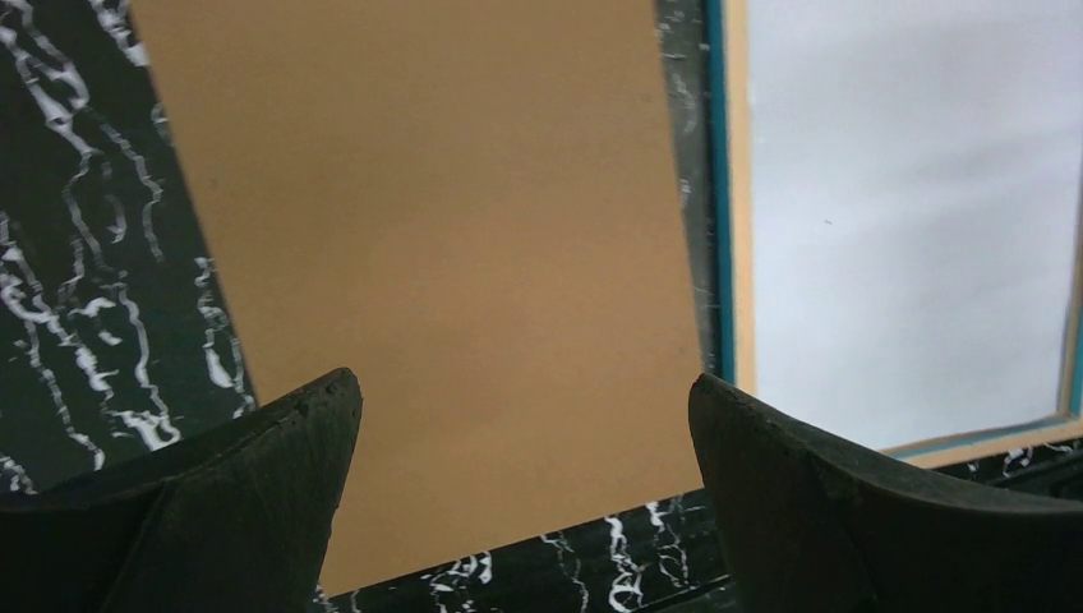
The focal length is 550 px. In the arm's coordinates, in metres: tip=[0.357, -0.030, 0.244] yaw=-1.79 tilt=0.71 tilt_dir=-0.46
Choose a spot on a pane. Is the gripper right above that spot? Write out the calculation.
Pane: pixel (918, 95)
Spot straight below the gripper: (459, 276)
Error right in the picture ~ 0.340 m
Error up in the picture ~ 0.128 m
Picture right, in the arm's axes = (cos(yaw), sin(yaw)) = (cos(-1.79), sin(-1.79)) = (-0.217, -0.976)
Picture up, in the arm's axes = (-sin(yaw), cos(yaw)) = (0.976, -0.217)
Move = error right * picture right + error up * picture up = 0.340 * (-0.217, -0.976) + 0.128 * (0.976, -0.217) = (0.051, -0.360) m
Target = tip + move = (0.357, -0.030) + (0.051, -0.360) = (0.408, -0.390) m
Length of the move = sqrt(0.051**2 + (-0.360)**2) = 0.364 m
Lined up (within 0.02 m)? 0.364 >= 0.02, so no
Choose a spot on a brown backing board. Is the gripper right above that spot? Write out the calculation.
Brown backing board: pixel (423, 141)
Spot straight below the gripper: (459, 276)
Error right in the picture ~ -0.021 m
Error up in the picture ~ 0.085 m
Picture right, in the arm's axes = (cos(yaw), sin(yaw)) = (cos(-1.79), sin(-1.79)) = (-0.217, -0.976)
Picture up, in the arm's axes = (-sin(yaw), cos(yaw)) = (0.976, -0.217)
Move = error right * picture right + error up * picture up = -0.021 * (-0.217, -0.976) + 0.085 * (0.976, -0.217) = (0.088, 0.002) m
Target = tip + move = (0.357, -0.030) + (0.088, 0.002) = (0.445, -0.028) m
Length of the move = sqrt(0.088**2 + 0.002**2) = 0.088 m
Lined up (within 0.02 m)? 0.088 >= 0.02, so no
